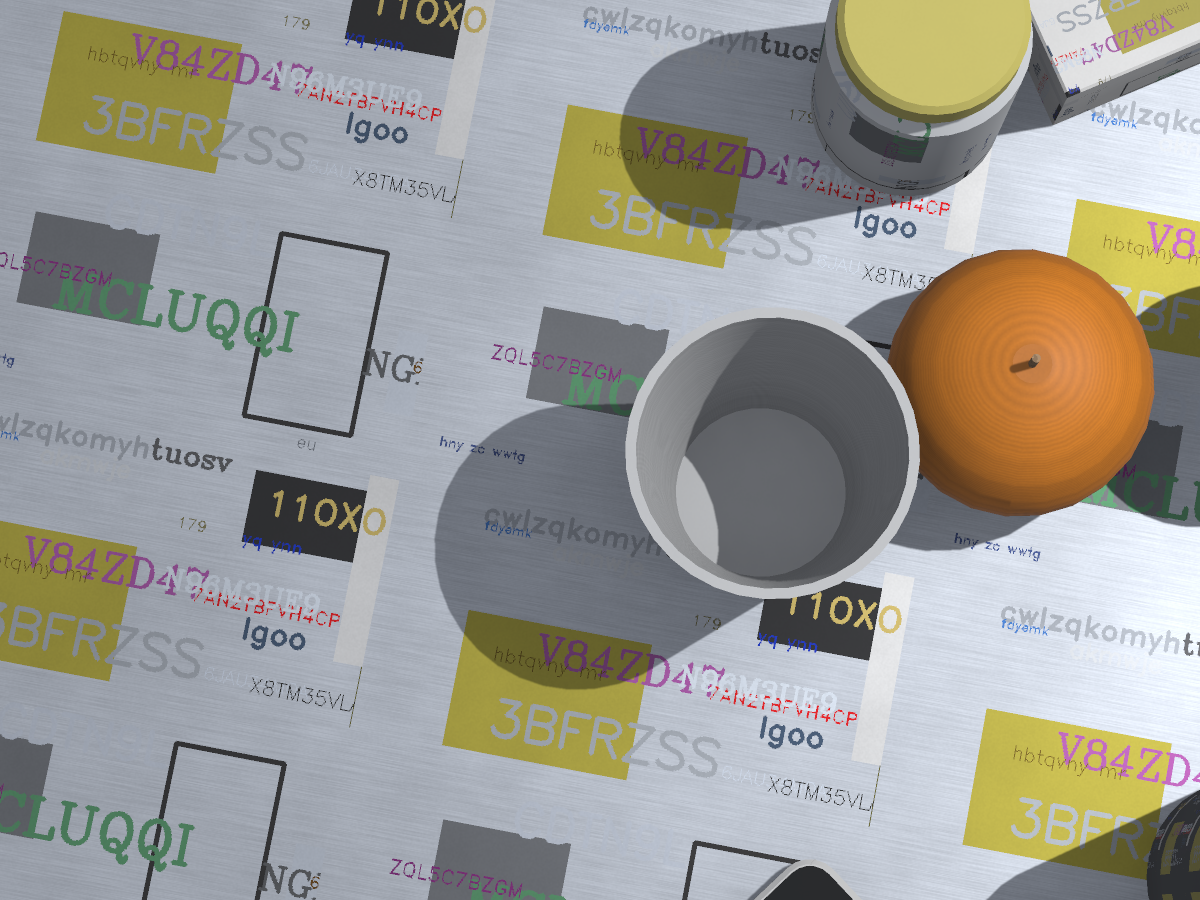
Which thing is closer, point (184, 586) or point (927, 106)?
point (927, 106)

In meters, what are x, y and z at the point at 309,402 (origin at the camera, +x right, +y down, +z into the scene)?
(-0.090, -0.015, 1.131)

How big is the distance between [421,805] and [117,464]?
0.142m

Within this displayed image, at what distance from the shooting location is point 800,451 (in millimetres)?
1124

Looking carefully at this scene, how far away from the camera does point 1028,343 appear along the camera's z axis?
1.057m

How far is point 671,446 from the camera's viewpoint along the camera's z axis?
1097 millimetres

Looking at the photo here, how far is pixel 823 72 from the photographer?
1.072m

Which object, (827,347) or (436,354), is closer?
(827,347)

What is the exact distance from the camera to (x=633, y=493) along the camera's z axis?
40.47 inches

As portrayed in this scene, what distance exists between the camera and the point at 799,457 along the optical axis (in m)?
1.124

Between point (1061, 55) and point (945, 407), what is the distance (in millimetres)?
121

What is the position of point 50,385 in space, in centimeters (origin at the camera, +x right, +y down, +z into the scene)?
(-17.1, -2.0, 113.3)

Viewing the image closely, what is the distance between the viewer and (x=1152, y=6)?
110.5 centimetres

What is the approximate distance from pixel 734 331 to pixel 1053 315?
0.313ft

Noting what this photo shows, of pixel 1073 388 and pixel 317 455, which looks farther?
pixel 317 455

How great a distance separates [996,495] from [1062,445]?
2.7 cm

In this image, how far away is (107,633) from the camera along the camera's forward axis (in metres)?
1.122

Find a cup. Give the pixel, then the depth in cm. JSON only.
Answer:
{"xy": [772, 453], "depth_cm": 112.4}
